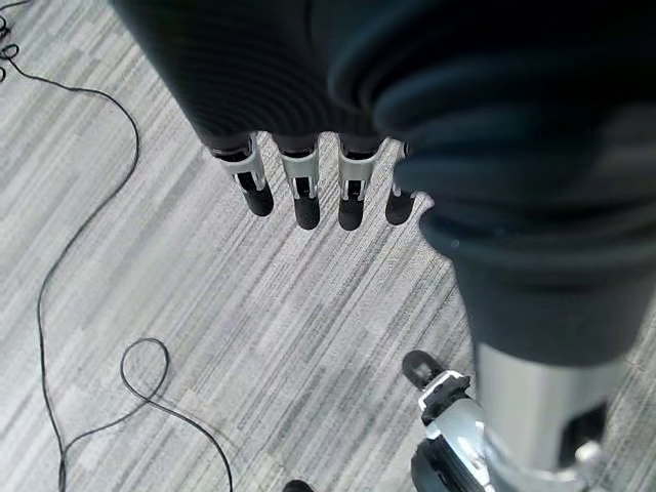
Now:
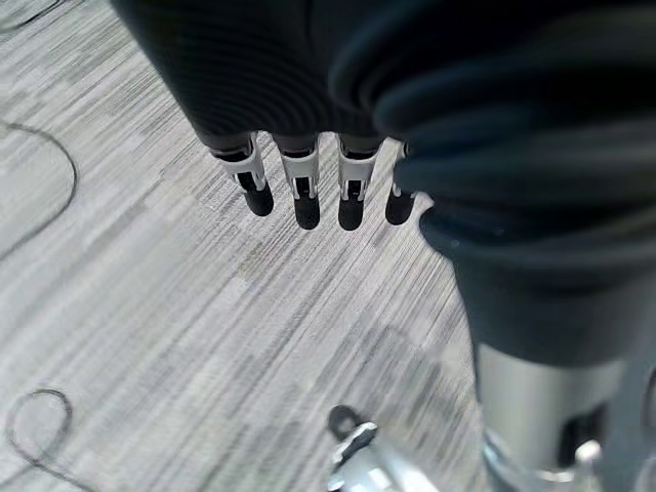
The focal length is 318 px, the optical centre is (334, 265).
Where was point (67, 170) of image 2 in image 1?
[128, 130]
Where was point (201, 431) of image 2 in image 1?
[282, 372]
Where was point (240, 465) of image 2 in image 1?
[320, 404]
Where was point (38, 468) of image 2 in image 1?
[150, 405]
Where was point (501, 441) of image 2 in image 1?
on the gripper
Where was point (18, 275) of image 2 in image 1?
[105, 237]
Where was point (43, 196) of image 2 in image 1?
[112, 159]
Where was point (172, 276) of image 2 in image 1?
[239, 229]
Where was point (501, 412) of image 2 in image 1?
on the gripper
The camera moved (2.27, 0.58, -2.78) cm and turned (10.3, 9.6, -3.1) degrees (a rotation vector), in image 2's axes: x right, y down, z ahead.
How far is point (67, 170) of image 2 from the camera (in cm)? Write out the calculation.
Same point in image 1: (128, 130)
Lens distortion: small
Without the rotation = (128, 130) rotated by (-10.3, -9.6, 3.1) degrees = (67, 168)
Shift in y = 168 - 170 = -2 px, too small to triangulate
Depth ≈ 67.1 cm
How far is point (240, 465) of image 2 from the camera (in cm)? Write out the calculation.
Same point in image 1: (320, 404)
Lens distortion: small
Without the rotation = (320, 404) rotated by (-10.3, -9.6, 3.1) degrees = (251, 481)
Shift in y = 481 - 465 = 16 px
Pixels from centre = 481 - 265 = 216 px
Depth = (focal length × move down - pixels from centre × move ahead) / shift = (318 × 0.58 - 216 × (-2.78)) / 16 = (184.44 - (-600.48)) / 16 = 784.92 / 16 = 49.1 cm
